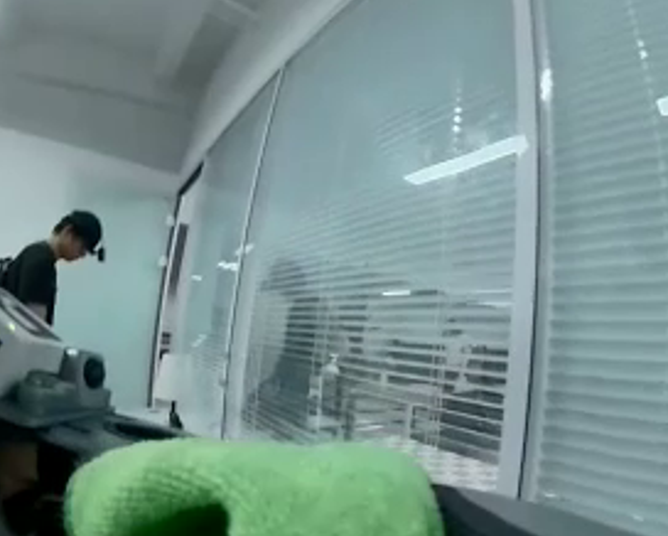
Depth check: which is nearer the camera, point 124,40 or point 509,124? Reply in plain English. The nearer one is point 509,124.
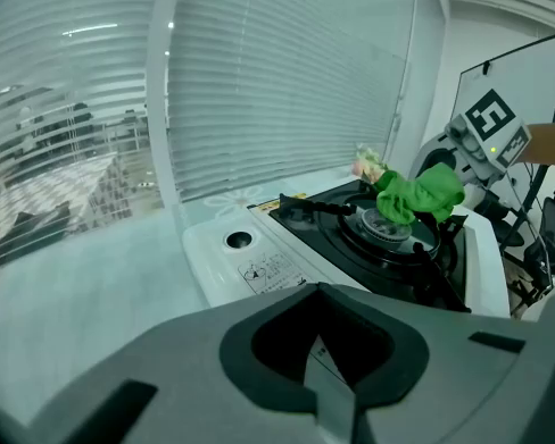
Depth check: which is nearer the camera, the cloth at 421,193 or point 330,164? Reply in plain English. The nearer one is the cloth at 421,193.
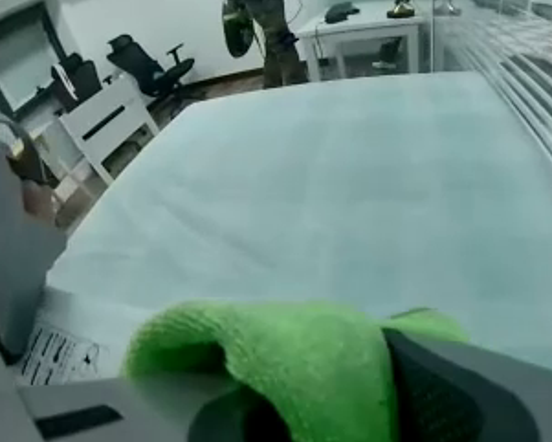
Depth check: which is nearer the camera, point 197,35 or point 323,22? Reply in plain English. The nearer one is point 323,22.
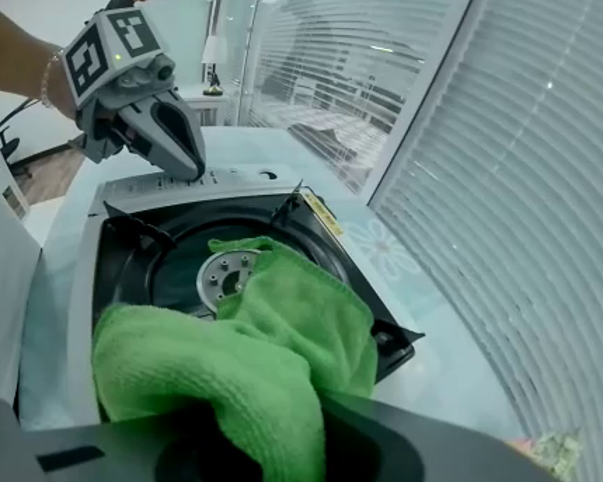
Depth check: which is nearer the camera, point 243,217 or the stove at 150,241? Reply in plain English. The nearer one is the stove at 150,241.
